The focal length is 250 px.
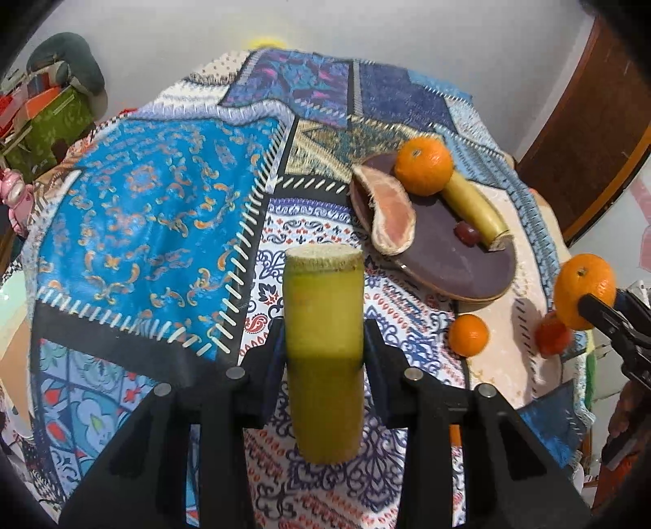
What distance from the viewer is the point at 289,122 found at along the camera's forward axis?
27.1cm

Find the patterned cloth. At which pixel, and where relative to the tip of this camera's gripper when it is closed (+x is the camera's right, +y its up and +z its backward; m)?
(155, 212), offset (-0.137, 0.075, -0.033)

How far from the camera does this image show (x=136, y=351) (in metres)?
0.13

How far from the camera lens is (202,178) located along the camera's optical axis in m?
0.20

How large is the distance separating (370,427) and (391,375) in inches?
3.40

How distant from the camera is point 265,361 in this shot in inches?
3.34

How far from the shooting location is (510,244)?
223 mm

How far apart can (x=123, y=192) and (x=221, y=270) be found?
0.388 ft

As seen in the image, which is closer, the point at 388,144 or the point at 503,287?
the point at 503,287

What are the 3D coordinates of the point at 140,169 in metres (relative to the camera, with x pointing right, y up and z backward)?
(-0.168, 0.084, -0.169)

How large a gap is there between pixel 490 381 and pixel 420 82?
1.863 ft

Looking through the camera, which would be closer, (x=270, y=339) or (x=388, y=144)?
(x=270, y=339)

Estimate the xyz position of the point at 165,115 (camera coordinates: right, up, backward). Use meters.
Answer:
(-0.215, 0.196, -0.239)

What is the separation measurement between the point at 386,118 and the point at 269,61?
22.8 cm

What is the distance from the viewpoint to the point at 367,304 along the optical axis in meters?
0.18

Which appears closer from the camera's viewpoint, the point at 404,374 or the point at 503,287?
the point at 404,374

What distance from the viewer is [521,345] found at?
18.2cm

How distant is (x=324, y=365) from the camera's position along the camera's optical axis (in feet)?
0.30
